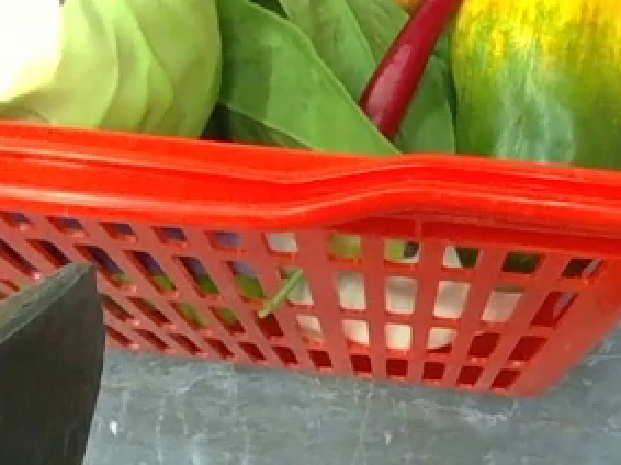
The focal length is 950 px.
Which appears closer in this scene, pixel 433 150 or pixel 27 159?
pixel 27 159

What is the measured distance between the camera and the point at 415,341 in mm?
303

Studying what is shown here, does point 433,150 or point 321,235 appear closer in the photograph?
point 321,235

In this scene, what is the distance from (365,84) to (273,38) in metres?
0.032

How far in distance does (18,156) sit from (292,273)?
0.263 ft

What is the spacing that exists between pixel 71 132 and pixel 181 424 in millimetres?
250

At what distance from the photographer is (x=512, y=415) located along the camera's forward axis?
0.408m

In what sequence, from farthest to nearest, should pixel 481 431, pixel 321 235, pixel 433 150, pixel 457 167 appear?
pixel 481 431, pixel 433 150, pixel 321 235, pixel 457 167

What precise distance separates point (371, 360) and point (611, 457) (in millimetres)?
127

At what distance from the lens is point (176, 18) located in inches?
9.73

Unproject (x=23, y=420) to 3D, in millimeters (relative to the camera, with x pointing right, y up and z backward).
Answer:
(-34, -23, -119)

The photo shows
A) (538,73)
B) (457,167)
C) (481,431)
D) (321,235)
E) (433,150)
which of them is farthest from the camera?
(481,431)

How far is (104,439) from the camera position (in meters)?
0.422

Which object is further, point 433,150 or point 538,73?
point 433,150

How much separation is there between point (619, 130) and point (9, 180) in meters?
0.160

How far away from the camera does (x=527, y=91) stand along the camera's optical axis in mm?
259

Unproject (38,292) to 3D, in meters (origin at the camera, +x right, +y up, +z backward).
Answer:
(-0.036, -0.008, -0.130)

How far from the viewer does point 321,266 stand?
9.34 inches

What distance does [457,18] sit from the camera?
28.4 centimetres

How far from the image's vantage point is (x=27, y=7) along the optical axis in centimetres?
22.3

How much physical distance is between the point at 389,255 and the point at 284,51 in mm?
80

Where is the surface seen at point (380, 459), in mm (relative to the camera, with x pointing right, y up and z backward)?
(31, -95, -406)

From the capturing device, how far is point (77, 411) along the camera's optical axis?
0.140 m
